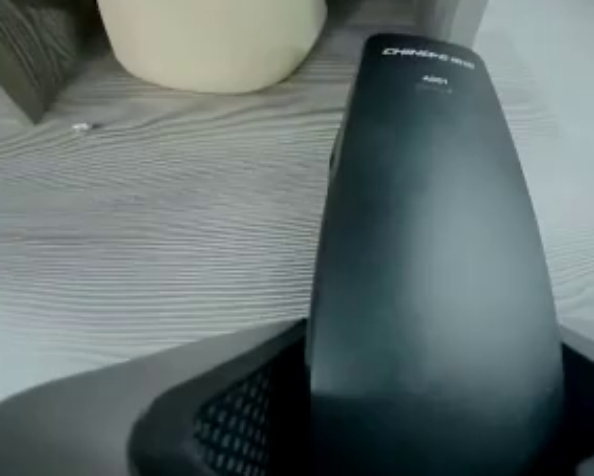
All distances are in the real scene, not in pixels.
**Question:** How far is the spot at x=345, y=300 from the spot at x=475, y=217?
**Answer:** About 40 mm apart.

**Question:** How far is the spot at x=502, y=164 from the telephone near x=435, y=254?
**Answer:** About 38 mm apart.

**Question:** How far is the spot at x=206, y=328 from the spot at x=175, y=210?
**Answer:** About 51 mm apart.

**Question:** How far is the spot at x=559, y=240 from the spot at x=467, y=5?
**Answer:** About 113 mm apart.

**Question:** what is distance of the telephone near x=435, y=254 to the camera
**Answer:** Its depth is about 74 mm.

